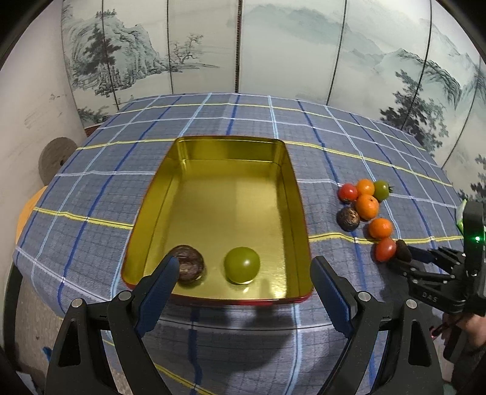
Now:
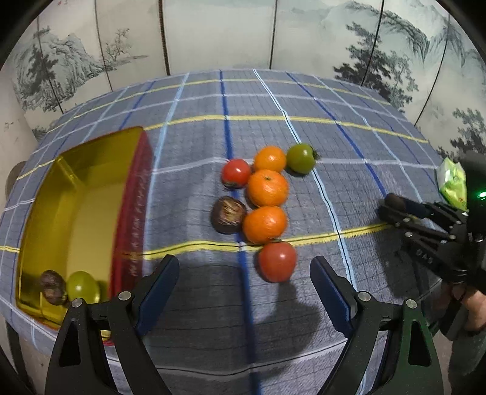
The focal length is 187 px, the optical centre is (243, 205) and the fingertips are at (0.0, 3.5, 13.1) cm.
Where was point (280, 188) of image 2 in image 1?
[376, 207]
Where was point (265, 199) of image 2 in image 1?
[370, 212]
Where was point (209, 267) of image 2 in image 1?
[345, 249]
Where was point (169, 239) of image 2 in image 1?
[314, 230]
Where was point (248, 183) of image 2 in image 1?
[357, 201]
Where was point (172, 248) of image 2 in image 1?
[320, 236]
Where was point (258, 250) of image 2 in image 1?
[375, 243]
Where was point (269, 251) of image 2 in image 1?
[383, 245]
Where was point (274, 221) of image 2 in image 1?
[387, 227]
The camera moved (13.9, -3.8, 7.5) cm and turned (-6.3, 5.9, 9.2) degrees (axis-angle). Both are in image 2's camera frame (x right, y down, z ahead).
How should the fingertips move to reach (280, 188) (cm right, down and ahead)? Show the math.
Match in image 1: (376, 207)
Lens distortion: too large to triangulate
Depth by eye ≈ 17.0 cm
Right of the camera = (x - centre x) × depth / focal length = (280 - 243) × 17.0 / 187 = 3.4 cm
Down from the camera = (y - centre y) × depth / focal length = (188 - 205) × 17.0 / 187 = -1.5 cm
Offset = (right, down, depth) - fingertips = (3.4, -1.5, 17.0) - (0.0, 3.5, 13.1) = (3.4, -5.0, 3.9) cm
Between the fingers? no
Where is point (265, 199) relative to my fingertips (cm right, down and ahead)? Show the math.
Match in image 1: (370, 212)
Lens distortion: too large to triangulate
Depth by eye ≈ 16.8 cm
Right of the camera = (x - centre x) × depth / focal length = (265 - 243) × 16.8 / 187 = 2.0 cm
Down from the camera = (y - centre y) × depth / focal length = (199 - 205) × 16.8 / 187 = -0.5 cm
Offset = (right, down, depth) - fingertips = (2.0, -0.5, 16.8) - (0.0, 3.5, 13.1) = (2.0, -4.0, 3.7) cm
Between the fingers? no
